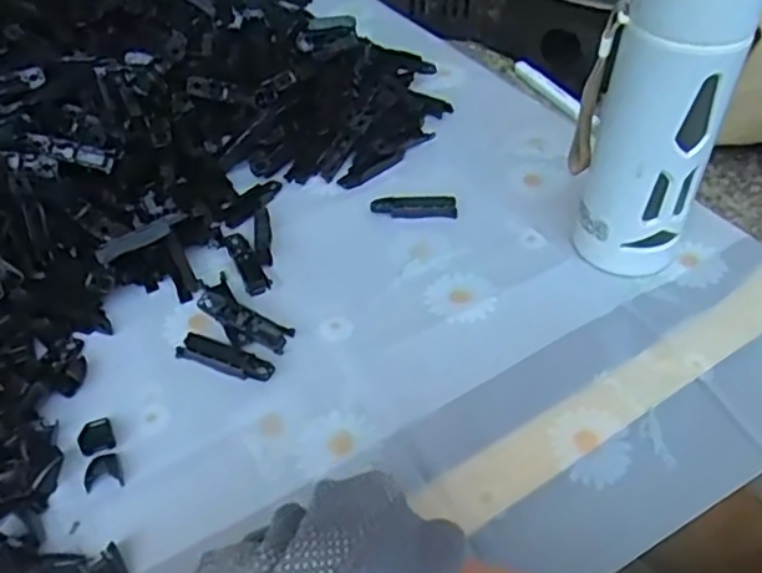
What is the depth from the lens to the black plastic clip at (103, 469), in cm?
40.9
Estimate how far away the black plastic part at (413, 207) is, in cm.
56.8
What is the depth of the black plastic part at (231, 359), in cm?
46.4
